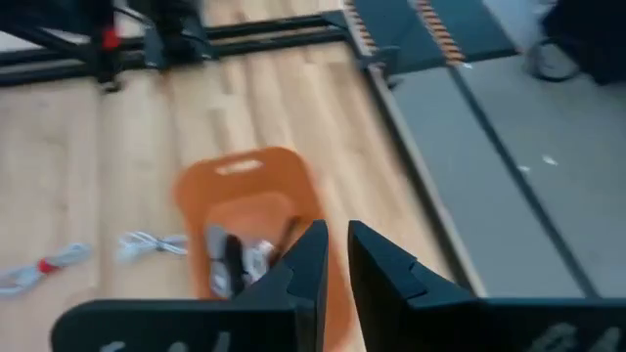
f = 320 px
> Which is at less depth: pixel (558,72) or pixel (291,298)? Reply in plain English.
Of pixel (558,72) and pixel (291,298), the shallower in depth is pixel (291,298).
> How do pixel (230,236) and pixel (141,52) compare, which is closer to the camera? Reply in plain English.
Between pixel (141,52) and pixel (230,236), the nearer to the camera turns out to be pixel (230,236).
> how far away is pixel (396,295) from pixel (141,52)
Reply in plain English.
The distance separating pixel (141,52) and pixel (396,295) is roughly 74.7 centimetres.
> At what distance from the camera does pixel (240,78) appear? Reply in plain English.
Looking through the camera, pixel (240,78) is about 65.9 centimetres away.
